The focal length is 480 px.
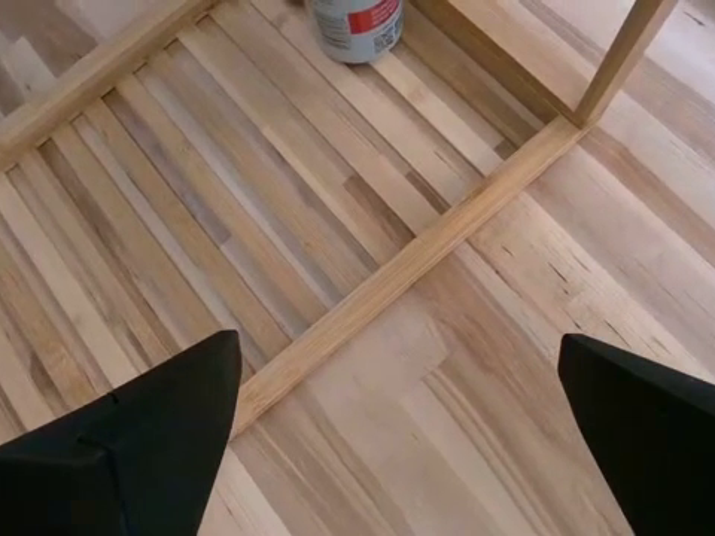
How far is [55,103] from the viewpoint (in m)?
0.31

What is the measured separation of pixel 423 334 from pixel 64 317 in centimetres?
21.7

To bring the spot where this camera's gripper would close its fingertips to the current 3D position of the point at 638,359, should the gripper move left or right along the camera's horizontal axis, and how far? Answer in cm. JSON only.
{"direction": "right", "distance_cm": 4.0}

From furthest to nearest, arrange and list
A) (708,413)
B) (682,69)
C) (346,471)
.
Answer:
(682,69) → (346,471) → (708,413)

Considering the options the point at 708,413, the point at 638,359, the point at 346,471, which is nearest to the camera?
the point at 708,413

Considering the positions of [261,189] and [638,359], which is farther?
[261,189]

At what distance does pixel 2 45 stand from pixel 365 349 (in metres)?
0.34

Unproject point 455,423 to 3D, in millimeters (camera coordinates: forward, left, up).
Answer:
(254, -52, -82)

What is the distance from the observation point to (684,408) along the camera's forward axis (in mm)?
70

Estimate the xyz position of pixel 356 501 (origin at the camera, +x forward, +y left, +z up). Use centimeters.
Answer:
(25.1, 0.0, -12.2)

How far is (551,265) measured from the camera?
26.7 centimetres

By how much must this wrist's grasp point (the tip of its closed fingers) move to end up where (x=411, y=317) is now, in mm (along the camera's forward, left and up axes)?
(161, -18, -10)

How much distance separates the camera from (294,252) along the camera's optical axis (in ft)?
0.94

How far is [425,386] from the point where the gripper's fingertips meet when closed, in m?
0.16

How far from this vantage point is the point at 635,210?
268mm

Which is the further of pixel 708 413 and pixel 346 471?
pixel 346 471

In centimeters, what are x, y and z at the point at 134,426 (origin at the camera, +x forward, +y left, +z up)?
(6.5, 3.0, -2.1)

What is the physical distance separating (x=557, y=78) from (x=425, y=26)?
9.7 cm

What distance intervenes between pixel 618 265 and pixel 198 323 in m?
0.24

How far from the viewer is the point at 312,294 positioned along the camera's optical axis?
11.00 inches

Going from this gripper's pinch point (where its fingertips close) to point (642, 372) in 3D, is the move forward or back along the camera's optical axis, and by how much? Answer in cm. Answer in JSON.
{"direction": "back", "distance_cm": 2.8}

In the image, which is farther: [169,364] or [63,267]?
[63,267]

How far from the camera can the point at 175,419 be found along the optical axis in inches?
2.95

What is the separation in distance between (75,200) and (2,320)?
8.6 cm

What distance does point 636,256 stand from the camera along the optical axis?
262 millimetres

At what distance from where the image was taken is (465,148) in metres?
0.29

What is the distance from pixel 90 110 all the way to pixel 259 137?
0.12 m
